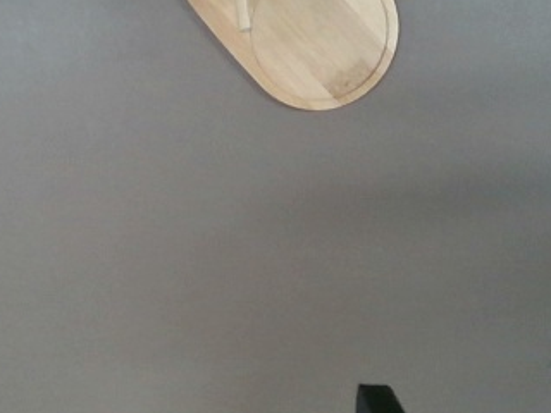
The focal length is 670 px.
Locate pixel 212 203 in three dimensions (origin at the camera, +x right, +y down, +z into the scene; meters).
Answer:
(-0.059, -0.003, 0.616)

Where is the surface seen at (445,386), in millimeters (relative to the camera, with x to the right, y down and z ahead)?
(163, 175, 683)

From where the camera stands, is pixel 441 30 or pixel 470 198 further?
pixel 470 198

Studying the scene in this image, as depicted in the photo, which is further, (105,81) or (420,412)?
(420,412)

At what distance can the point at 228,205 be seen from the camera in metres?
0.618

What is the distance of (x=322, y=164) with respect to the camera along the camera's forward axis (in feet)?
2.030

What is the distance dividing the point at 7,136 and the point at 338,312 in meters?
0.350

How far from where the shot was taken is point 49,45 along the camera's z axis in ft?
1.858

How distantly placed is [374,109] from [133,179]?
22.8cm

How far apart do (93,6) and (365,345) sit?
16.00 inches

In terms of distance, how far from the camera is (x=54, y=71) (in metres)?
0.572

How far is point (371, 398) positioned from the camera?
0.489 ft

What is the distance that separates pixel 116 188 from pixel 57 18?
0.161 metres

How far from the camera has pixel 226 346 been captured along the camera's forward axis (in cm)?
64.9

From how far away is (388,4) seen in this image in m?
0.583

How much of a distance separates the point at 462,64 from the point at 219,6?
0.224 m

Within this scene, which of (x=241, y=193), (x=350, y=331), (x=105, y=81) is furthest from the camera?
(x=350, y=331)

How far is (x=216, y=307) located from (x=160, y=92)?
21.0 centimetres

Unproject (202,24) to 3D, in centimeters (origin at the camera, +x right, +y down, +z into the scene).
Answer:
(-6.5, -16.0, 57.8)

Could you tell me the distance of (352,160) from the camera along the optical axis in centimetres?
62.1

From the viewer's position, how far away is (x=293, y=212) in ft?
2.054

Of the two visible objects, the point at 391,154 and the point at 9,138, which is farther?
the point at 391,154

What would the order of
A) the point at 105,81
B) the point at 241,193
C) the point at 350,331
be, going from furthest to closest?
the point at 350,331 > the point at 241,193 > the point at 105,81
